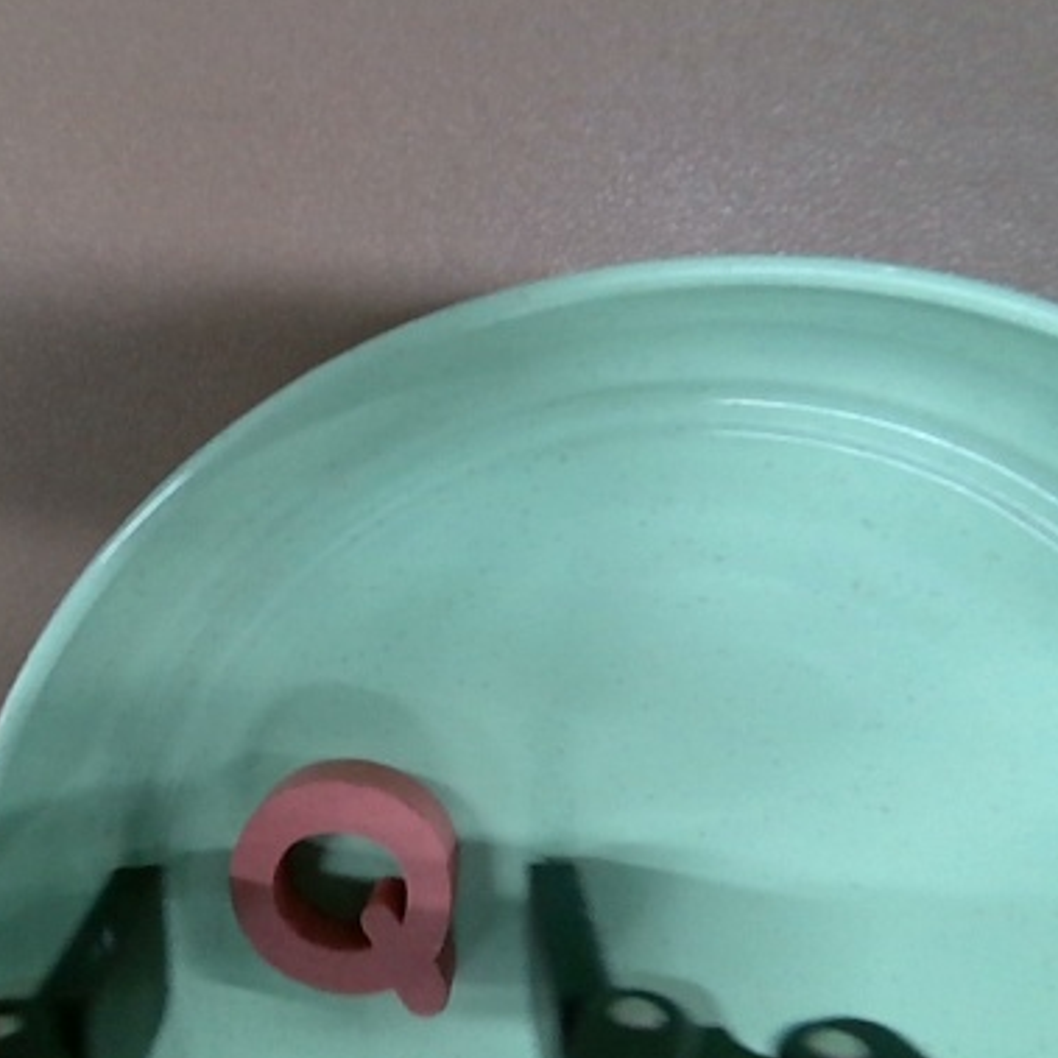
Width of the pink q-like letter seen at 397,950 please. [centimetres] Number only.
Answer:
3.1
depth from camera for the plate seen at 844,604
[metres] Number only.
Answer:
0.141
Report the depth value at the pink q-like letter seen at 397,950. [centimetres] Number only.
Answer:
14.6
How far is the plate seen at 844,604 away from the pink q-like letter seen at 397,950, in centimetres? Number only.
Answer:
7.5
